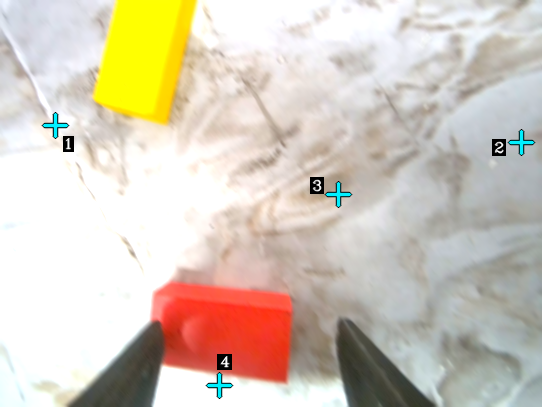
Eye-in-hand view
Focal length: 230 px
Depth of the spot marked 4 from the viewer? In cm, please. 10.9
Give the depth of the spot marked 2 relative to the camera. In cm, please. 10.9
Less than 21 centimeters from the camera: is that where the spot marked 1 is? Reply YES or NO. YES.
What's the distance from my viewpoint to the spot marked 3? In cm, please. 10.9
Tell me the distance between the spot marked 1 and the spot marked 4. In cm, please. 14.9
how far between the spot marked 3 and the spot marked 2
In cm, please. 8.0
